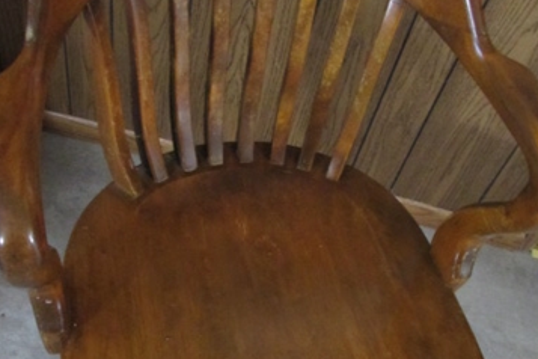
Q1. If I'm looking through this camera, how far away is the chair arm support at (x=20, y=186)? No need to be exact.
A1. 32 inches.

